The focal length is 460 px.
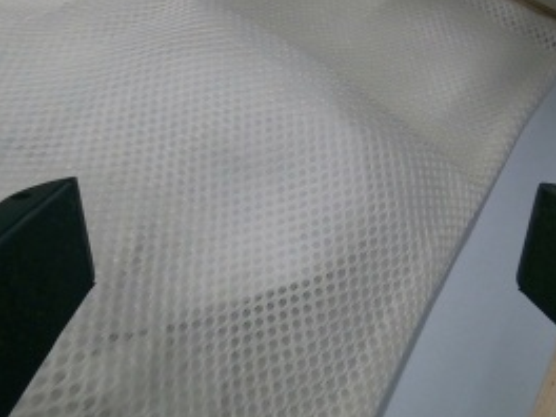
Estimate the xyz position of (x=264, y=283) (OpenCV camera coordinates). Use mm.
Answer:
(-5, 25, 155)

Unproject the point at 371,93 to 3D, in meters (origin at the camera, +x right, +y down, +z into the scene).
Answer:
(0.045, -0.055, 0.221)

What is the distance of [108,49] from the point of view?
19.9 cm

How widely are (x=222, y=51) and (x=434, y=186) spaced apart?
0.356ft

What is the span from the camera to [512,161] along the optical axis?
0.219 meters

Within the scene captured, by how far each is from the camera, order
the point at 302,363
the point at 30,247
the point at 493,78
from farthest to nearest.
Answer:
the point at 493,78 → the point at 302,363 → the point at 30,247

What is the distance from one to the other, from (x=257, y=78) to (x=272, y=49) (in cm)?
2.2

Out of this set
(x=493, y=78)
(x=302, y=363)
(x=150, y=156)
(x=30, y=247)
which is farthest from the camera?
(x=493, y=78)

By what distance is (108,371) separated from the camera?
5.19 inches

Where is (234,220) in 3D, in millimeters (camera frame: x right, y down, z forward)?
(-16, 4, 165)

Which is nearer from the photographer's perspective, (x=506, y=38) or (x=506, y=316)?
(x=506, y=316)

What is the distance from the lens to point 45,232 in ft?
0.259

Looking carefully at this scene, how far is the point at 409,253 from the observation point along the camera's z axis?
0.550ft

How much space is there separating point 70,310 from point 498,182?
0.191m

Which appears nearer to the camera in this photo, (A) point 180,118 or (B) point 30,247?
(B) point 30,247

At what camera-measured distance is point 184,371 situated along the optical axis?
0.452 ft

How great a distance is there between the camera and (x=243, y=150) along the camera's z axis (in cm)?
17.8

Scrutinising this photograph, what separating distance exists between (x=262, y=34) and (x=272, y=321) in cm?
13.5

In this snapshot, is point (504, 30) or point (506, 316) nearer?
point (506, 316)

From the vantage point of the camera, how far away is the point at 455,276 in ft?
0.602

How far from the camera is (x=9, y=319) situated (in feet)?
0.229

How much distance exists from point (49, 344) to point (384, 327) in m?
0.107

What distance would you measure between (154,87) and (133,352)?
10.7cm
